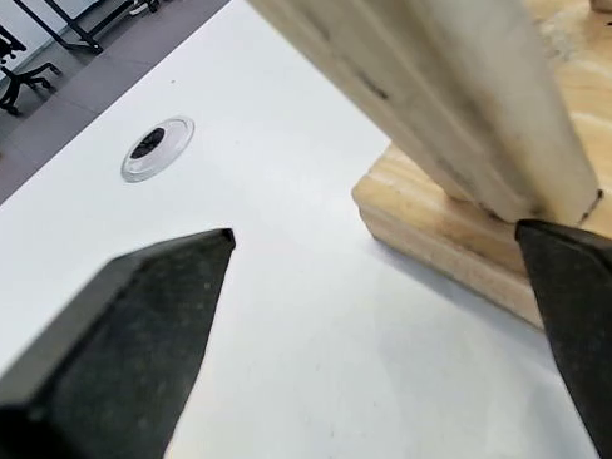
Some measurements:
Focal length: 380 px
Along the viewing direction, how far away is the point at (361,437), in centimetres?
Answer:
12.8 centimetres
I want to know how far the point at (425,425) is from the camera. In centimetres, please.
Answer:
12.1 centimetres
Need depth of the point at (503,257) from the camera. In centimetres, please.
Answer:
11.0 centimetres
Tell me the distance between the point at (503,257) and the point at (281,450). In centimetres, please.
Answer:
10.2 centimetres
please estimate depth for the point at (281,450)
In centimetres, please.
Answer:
13.9 centimetres
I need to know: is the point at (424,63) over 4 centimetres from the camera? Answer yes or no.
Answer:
yes
